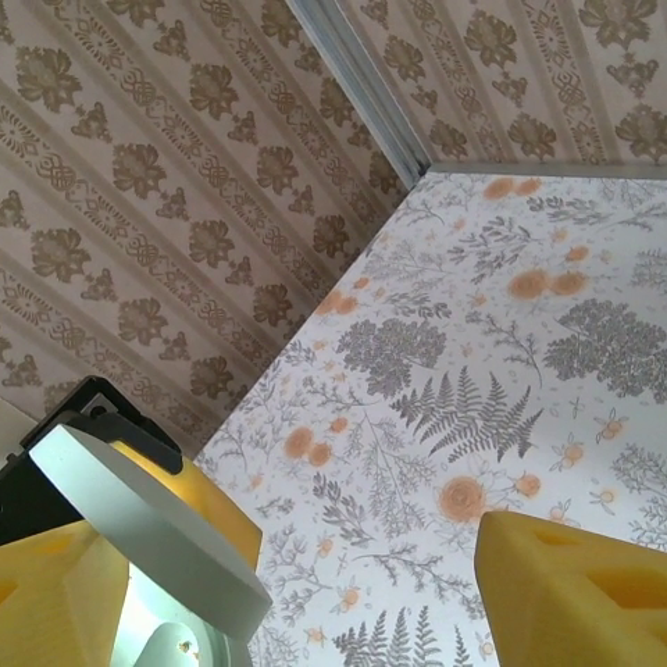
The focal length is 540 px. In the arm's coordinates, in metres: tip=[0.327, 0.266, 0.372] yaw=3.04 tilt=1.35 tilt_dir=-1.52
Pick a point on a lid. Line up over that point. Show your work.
Lid: at (146, 537)
Spot straight below the gripper: below the picture
Gap right in the picture ≈ -0.016 m
Gap up in the picture ≈ -0.004 m
Picture right, in the arm's axes = (cos(yaw), sin(yaw)) = (cos(3.04), sin(3.04)) = (-0.995, 0.101)
Picture up, in the arm's axes = (-sin(yaw), cos(yaw)) = (-0.101, -0.995)
Move = gap right · picture right + gap up · picture up = -0.016 · (-0.995, 0.101) + (-0.004) · (-0.101, -0.995) = (0.016, 0.002) m
New position = tip + move = (0.327, 0.266) + (0.016, 0.002) = (0.343, 0.268) m
Distance to move = √(0.016² + 0.002²) = 0.016 m
Already lined up (within 0.02 m)? 0.016 < 0.02, so yes
